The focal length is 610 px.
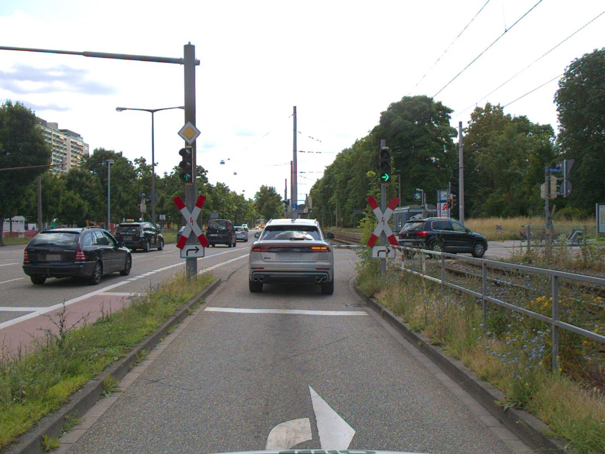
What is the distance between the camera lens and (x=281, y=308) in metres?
11.9

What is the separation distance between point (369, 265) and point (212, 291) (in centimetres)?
500

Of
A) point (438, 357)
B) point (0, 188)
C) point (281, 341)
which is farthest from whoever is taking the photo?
point (0, 188)

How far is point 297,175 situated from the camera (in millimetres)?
50357

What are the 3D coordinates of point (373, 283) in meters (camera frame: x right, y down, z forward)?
(1.50, 1.14, 12.91)

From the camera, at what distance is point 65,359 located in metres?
5.83

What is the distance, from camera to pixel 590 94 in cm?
6232

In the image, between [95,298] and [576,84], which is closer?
[95,298]

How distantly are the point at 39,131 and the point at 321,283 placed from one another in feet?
166

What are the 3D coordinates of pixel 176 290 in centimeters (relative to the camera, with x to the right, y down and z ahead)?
(-256, 122, 1231)

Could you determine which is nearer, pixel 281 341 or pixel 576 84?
pixel 281 341

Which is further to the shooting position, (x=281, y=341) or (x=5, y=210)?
(x=5, y=210)

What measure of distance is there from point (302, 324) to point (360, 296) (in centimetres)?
432

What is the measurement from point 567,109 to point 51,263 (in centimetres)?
6190

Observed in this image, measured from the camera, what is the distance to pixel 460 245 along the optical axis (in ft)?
85.7

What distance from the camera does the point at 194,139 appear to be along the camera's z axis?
48.9 ft

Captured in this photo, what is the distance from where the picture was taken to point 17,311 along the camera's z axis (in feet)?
35.9

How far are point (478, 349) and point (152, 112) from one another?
4437cm

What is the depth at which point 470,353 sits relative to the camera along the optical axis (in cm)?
662

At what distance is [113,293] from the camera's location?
13.9 metres

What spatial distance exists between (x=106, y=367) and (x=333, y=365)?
2509 millimetres

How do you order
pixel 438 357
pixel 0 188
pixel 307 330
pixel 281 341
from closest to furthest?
pixel 438 357 → pixel 281 341 → pixel 307 330 → pixel 0 188

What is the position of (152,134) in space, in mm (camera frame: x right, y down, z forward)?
(-11772, -6886, 47758)
